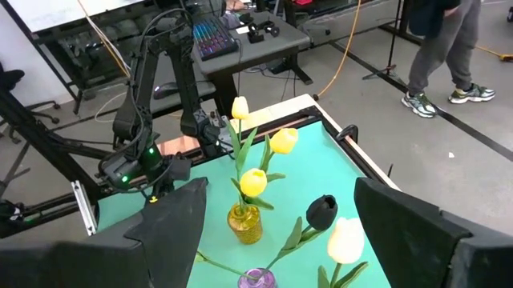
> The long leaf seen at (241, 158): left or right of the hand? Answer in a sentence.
Horizontally, the long leaf seen at (241, 158) is offset from the gripper to the left.
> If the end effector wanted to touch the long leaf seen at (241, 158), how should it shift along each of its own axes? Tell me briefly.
It's 5.0 cm left, 14.8 cm down and 36.3 cm forward.
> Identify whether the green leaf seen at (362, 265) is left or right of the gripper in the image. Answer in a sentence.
To grasp the green leaf seen at (362, 265), the jaws have to slide right.
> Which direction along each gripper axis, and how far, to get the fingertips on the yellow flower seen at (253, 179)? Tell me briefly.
Go 2.2 cm left, 11.3 cm down and 21.5 cm forward.
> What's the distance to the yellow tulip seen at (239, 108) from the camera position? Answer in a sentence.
The distance from the camera to the yellow tulip seen at (239, 108) is 48.3 cm.
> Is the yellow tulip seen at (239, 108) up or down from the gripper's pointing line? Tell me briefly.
Shift down.
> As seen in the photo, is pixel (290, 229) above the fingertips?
No.
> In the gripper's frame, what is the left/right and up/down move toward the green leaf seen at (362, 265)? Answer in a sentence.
It's 9.7 cm right and 16.4 cm down in the gripper's frame.
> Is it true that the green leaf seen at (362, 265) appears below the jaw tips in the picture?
Yes.
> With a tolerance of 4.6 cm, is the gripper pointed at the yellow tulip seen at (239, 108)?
No.
